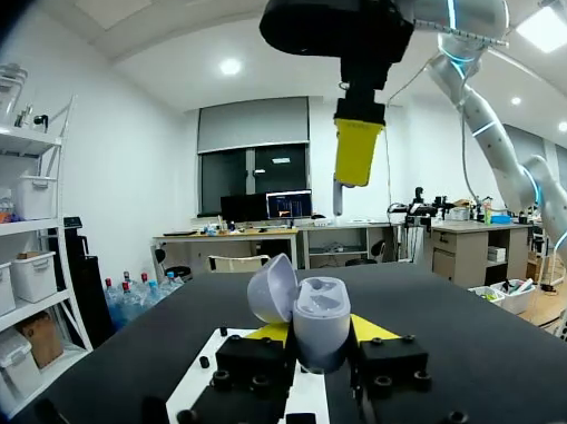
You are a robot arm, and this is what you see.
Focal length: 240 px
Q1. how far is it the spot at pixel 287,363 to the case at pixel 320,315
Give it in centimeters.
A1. That's roughly 2.4 centimeters.

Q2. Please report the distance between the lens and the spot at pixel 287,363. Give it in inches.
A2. Estimated at 3.1 inches.

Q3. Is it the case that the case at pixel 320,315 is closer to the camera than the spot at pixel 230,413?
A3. no

